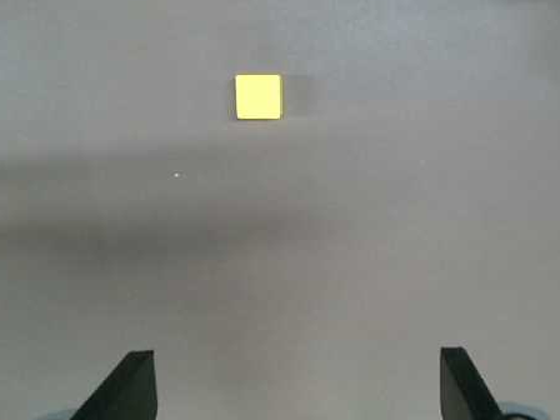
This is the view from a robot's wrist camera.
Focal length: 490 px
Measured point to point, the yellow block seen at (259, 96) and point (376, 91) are 15 cm apart.
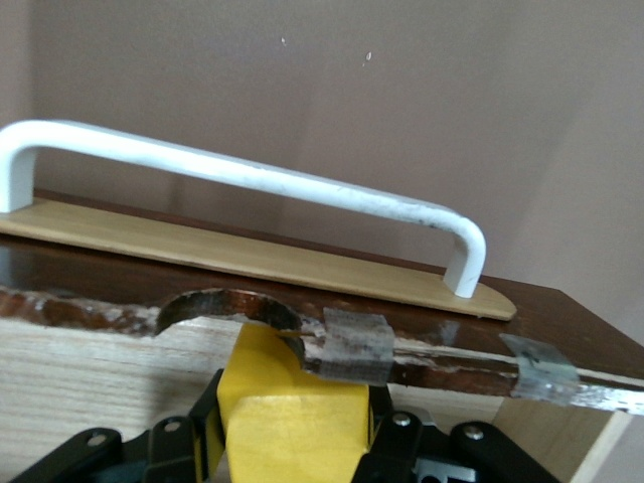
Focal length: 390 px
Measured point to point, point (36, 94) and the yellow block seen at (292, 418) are 25 cm apart.
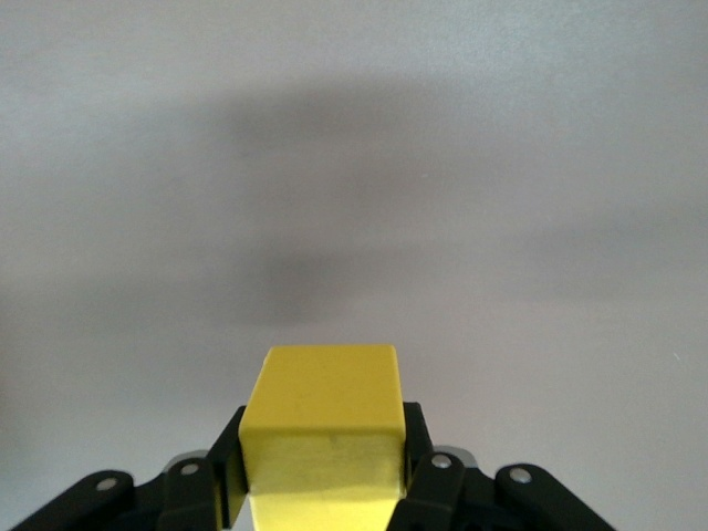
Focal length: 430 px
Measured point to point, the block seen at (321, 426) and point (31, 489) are 53 cm apart.
